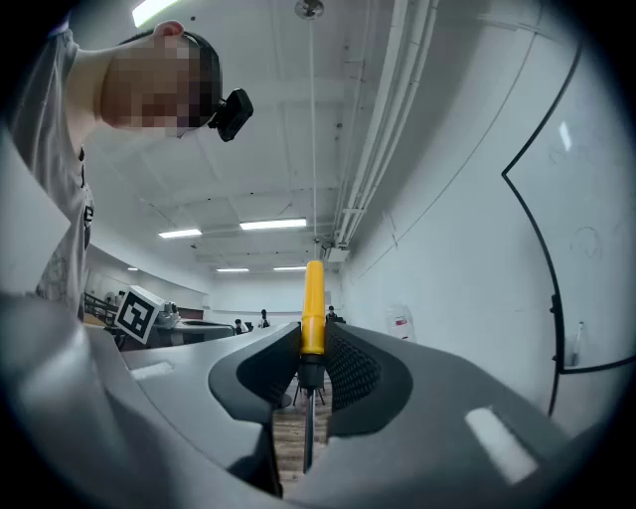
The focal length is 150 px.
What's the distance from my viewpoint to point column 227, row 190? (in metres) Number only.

2.65

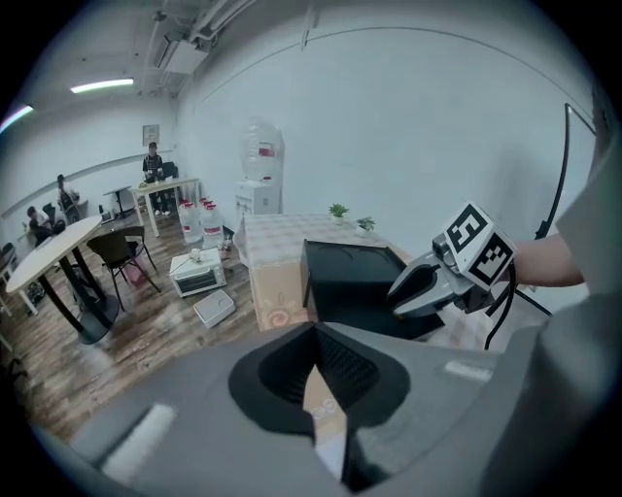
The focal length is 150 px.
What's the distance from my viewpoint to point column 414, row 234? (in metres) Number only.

0.77

